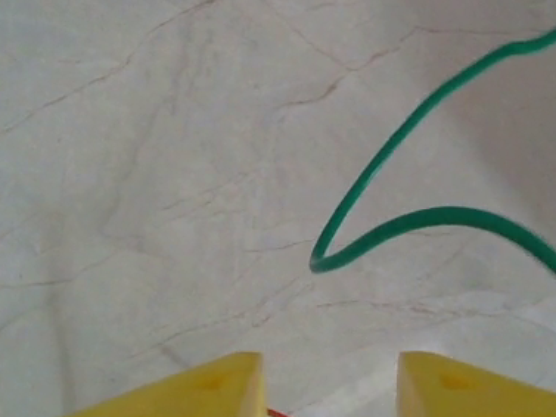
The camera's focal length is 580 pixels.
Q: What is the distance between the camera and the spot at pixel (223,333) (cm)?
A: 20.5 cm.
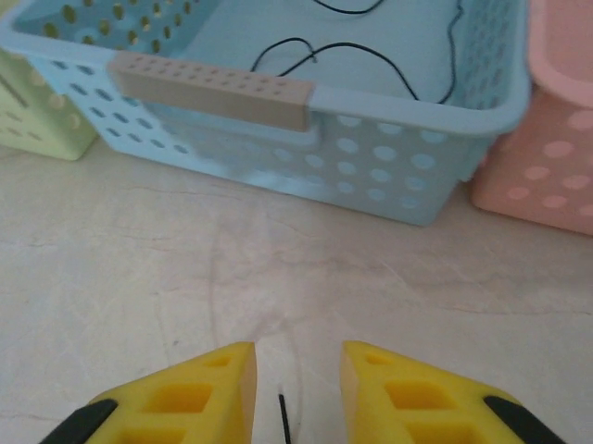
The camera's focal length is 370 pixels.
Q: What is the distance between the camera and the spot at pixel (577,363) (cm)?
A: 14.7 cm.
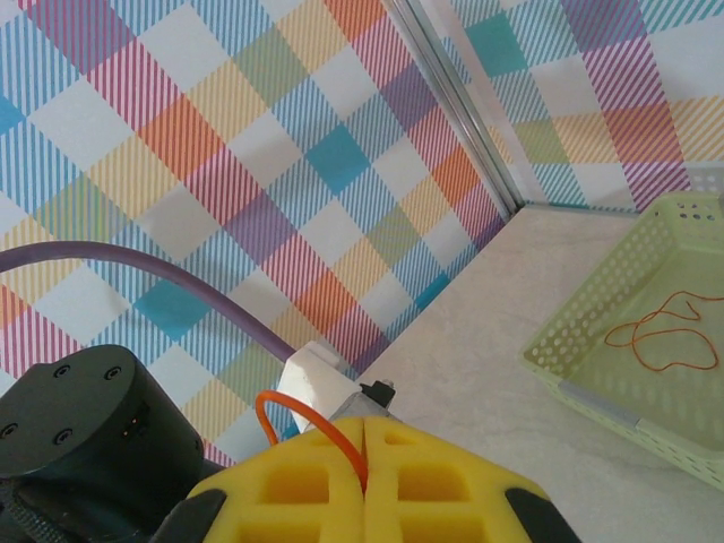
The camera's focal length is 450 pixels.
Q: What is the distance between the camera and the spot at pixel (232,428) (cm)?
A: 75.9 cm.
